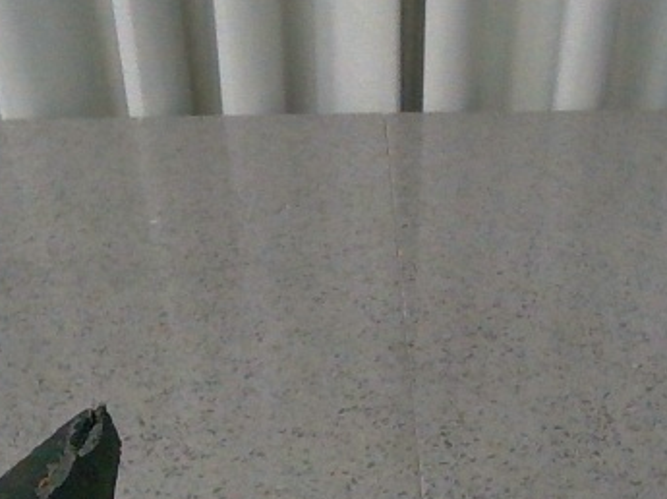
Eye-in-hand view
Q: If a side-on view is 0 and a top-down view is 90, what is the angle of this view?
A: 30 degrees
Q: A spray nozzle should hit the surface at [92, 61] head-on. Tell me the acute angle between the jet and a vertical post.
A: 89 degrees
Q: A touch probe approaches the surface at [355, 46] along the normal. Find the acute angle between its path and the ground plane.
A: 2 degrees
